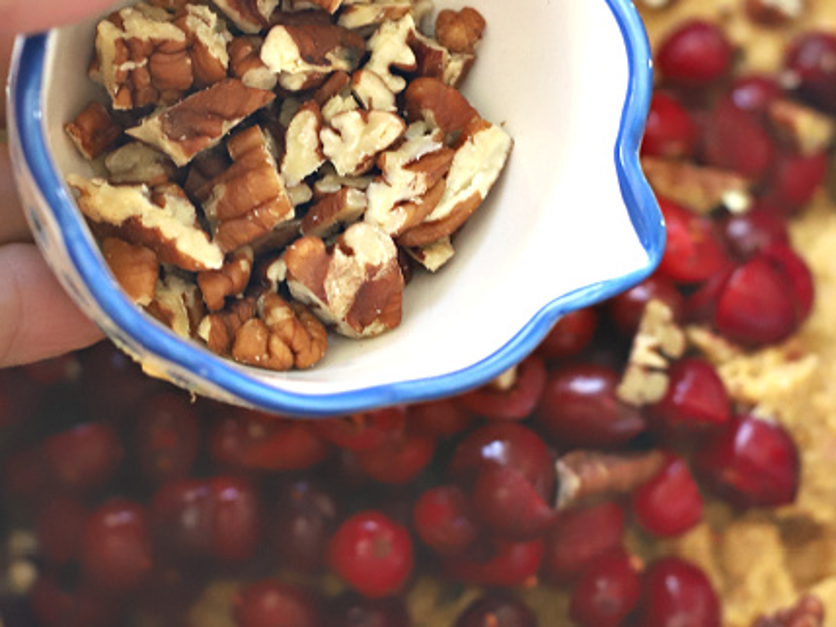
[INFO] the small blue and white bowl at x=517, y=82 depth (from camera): 10.5 inches
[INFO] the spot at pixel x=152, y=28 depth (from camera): 9.9 inches
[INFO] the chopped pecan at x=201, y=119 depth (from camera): 10.0 inches
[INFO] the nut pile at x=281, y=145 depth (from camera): 10.2 inches
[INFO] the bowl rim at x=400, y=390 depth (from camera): 9.4 inches
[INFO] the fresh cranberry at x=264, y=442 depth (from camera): 11.5 inches
